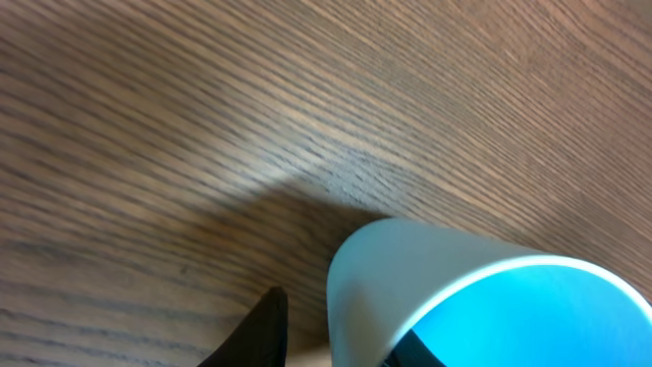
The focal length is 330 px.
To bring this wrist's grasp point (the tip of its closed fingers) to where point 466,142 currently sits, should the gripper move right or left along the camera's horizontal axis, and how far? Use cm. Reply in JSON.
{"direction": "right", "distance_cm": 7.2}

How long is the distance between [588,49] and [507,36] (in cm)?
6.4

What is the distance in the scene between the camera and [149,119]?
0.121 meters

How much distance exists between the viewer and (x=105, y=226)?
0.117 meters

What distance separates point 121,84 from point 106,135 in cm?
1.9

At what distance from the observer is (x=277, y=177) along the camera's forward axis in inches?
5.40

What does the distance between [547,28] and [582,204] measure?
10.7 cm

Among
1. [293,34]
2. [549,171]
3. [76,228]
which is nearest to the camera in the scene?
[76,228]

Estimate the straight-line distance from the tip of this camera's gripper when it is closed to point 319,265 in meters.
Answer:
0.049

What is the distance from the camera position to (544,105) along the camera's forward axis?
0.615ft

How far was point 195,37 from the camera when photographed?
0.125m

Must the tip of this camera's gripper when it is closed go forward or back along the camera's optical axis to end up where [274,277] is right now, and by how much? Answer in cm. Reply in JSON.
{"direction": "forward", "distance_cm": 4.3}

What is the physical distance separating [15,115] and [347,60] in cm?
12.3

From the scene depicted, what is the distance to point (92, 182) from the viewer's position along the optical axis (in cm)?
11.5

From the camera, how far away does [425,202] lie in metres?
0.162

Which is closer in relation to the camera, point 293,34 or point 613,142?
point 293,34

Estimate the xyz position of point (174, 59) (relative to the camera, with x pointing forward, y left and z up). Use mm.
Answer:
(123, 57, 47)

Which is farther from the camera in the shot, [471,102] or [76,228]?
[471,102]

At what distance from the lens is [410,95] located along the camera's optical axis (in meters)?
0.157

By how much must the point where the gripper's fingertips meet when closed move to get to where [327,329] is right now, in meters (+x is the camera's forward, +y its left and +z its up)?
(0.051, -0.001, -0.030)

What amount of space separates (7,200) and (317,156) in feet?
0.355

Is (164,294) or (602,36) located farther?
(602,36)

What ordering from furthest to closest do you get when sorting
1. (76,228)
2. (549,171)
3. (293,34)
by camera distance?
(549,171) > (293,34) > (76,228)

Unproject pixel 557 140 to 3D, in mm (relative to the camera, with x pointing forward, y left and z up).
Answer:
(191, -134, 26)

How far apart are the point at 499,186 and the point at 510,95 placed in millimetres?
50

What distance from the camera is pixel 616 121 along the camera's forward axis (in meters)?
0.208

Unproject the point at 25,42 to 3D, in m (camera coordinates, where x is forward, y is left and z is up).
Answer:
(0.108, 0.100, 0.047)
